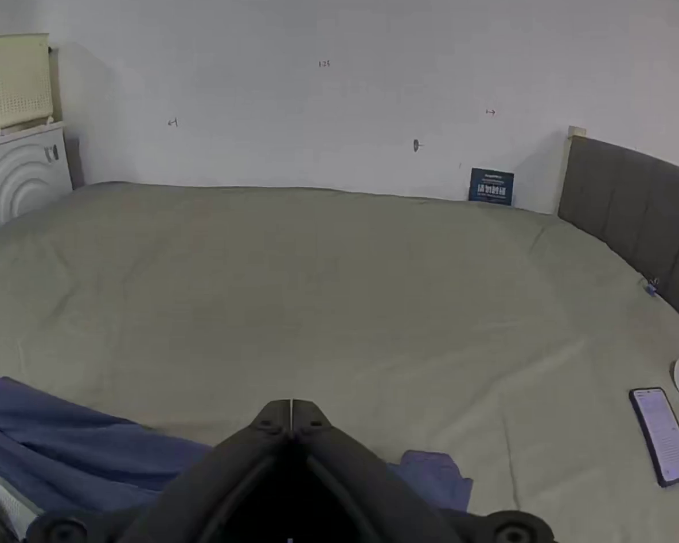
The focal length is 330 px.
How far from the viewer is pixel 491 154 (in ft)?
3.571

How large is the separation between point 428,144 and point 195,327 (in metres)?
1.014

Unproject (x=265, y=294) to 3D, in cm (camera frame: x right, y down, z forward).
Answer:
(-12.0, 3.8, 52.3)

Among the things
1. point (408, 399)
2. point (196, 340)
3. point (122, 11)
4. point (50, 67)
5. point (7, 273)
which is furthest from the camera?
point (50, 67)

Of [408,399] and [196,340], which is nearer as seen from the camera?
[408,399]

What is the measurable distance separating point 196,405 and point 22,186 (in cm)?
136.2

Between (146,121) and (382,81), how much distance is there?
0.994m

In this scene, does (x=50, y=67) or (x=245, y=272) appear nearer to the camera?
(x=245, y=272)

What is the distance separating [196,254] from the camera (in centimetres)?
63.4

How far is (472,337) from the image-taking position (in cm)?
45.3

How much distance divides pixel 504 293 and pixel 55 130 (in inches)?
70.03

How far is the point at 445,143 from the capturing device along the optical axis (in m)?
1.094

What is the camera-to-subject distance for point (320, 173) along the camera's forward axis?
119.1cm

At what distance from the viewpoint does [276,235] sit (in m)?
0.743

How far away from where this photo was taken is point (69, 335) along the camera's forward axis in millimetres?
375

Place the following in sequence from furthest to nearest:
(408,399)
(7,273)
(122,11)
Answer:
(122,11) > (7,273) > (408,399)

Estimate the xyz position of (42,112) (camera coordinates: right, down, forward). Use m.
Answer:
(-1.386, -0.766, 0.970)

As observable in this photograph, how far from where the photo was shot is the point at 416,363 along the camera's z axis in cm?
40.8

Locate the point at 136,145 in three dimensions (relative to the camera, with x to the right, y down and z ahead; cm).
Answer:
(-89.9, -56.8, 119.4)

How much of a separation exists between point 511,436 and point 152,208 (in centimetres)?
104.1

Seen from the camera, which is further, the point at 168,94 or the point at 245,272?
the point at 168,94

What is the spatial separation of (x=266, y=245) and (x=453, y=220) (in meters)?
0.543

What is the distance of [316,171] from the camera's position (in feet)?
3.895
